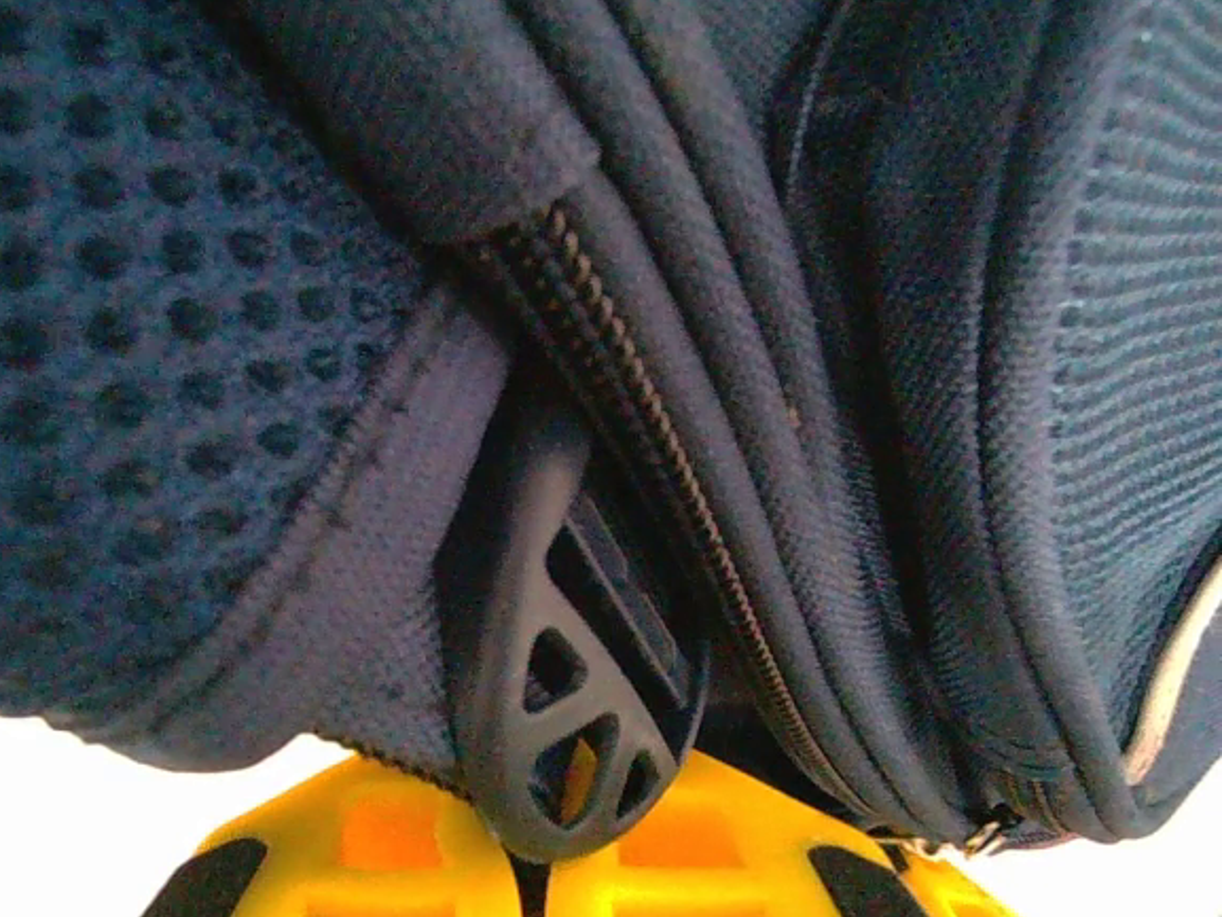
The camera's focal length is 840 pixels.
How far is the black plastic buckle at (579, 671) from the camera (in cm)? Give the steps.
Real span ≈ 3.4 cm
Opposite edges: (551, 391), (597, 848)
Apparent span = √((597 − 551)² + (848 − 391)²) = 459 px
Depth = focal length × real span / apparent span = 840 × 3.4 / 459 = 6.2 cm
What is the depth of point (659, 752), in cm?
6.6
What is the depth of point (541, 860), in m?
0.06
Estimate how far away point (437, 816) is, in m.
0.07
